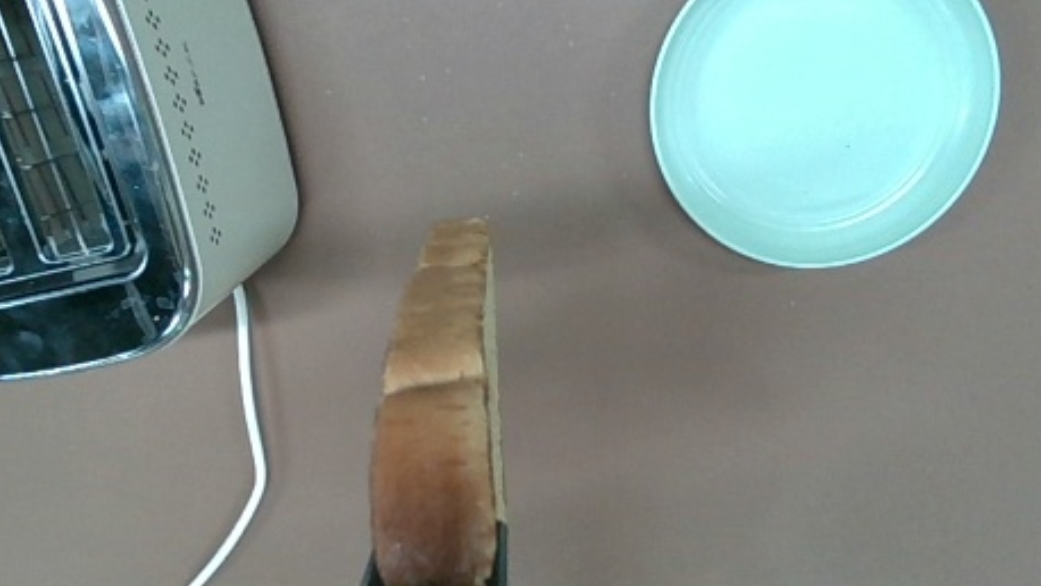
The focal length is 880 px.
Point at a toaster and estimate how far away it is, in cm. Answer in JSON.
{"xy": [12, 1], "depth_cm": 38.7}
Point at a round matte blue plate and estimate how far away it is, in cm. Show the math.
Position in the image: (823, 89)
Opposite edges: (651, 96), (998, 96)
Apparent size = 998 - 651 = 347 px
Physical size ≈ 20.0 cm
Depth = focal length × physical size / apparent size = 880 × 20.0 / 347 = 50.7 cm
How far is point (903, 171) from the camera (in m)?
0.54
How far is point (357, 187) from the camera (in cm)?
57.4
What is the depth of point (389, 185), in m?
0.57
